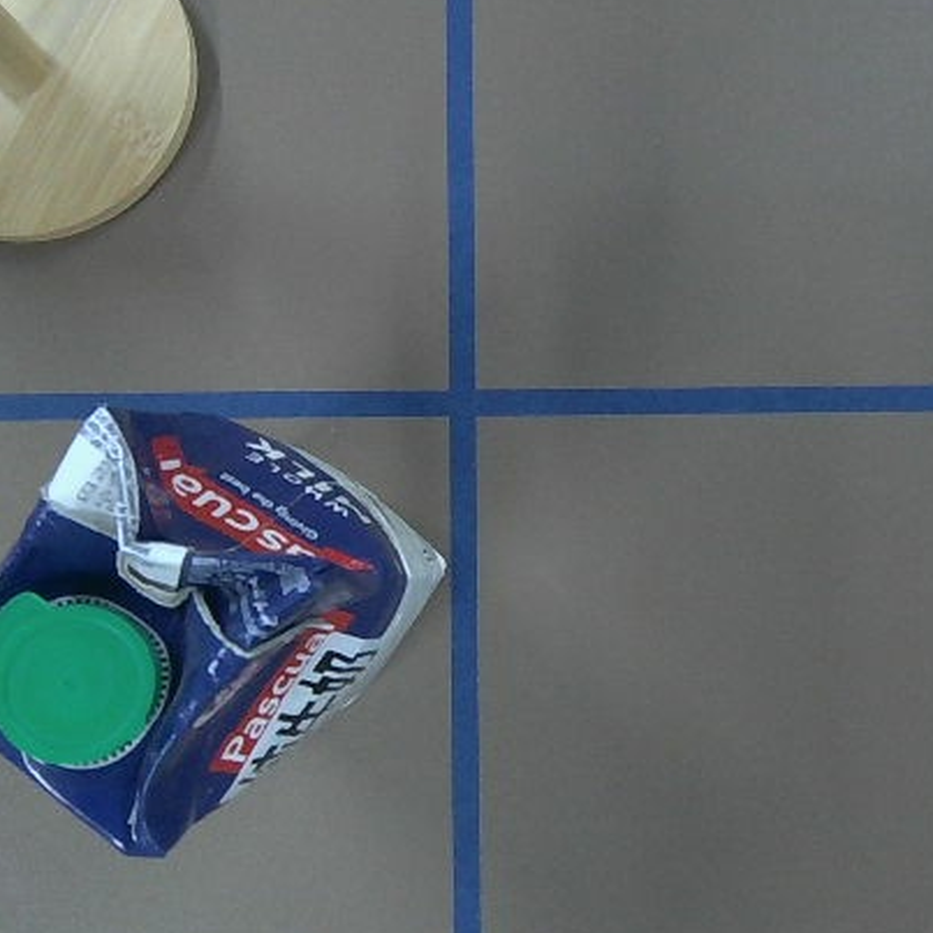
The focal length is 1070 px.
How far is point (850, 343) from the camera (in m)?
0.413
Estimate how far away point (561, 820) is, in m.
0.403
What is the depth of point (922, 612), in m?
0.409
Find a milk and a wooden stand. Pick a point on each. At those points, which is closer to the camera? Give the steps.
Milk: at (181, 623), depth ≈ 22.1 cm
Wooden stand: at (19, 77), depth ≈ 39.0 cm
Comparison: 22.1 < 39.0
Answer: milk
